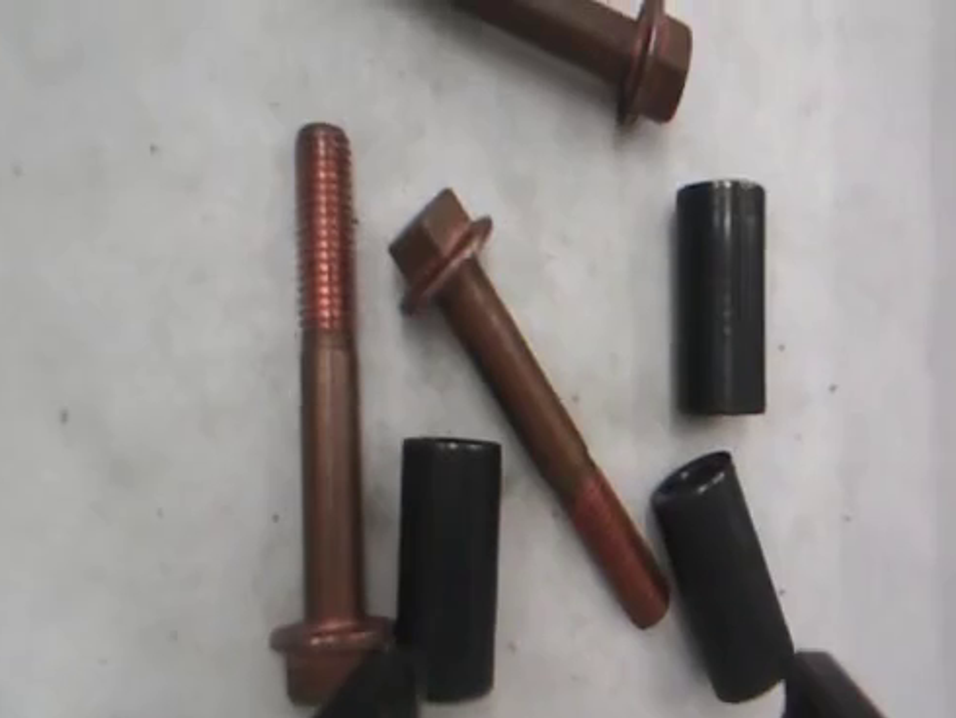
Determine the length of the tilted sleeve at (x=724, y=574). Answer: 1.6in
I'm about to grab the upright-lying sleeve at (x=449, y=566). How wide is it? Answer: 0.6in
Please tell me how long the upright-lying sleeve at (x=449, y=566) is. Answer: 1.6in
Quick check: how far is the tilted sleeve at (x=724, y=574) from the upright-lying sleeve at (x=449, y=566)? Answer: 1.8in
